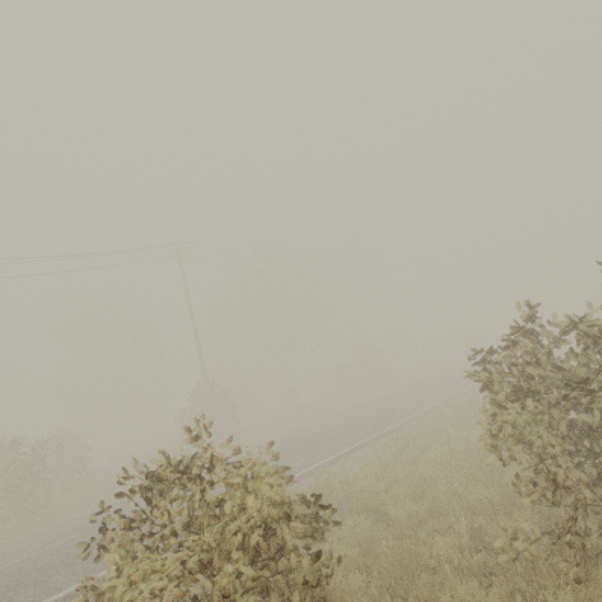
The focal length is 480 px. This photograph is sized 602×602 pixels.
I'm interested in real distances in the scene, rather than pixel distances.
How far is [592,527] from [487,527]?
158 cm

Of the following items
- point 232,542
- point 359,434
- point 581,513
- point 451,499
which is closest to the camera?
point 232,542

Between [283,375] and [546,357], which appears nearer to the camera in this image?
[546,357]

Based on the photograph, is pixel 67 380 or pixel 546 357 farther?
pixel 67 380

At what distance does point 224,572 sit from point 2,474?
730 inches

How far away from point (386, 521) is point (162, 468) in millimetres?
6509

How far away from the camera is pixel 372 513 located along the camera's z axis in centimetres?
934

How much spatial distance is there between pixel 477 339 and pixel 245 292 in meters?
23.9

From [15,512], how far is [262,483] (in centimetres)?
1951

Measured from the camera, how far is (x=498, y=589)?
6084 millimetres

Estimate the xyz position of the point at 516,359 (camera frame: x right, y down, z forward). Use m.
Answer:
(2.62, 0.68, 6.23)

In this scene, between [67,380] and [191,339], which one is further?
[191,339]

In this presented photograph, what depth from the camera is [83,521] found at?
587 inches

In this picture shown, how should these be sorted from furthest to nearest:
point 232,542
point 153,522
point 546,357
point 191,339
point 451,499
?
1. point 191,339
2. point 451,499
3. point 546,357
4. point 153,522
5. point 232,542

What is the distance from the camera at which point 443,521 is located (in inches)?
309

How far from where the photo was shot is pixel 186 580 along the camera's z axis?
4.86m

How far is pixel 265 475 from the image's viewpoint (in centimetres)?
468

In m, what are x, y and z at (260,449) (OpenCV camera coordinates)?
(-0.40, 1.39, 4.83)

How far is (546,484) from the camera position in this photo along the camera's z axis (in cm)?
561
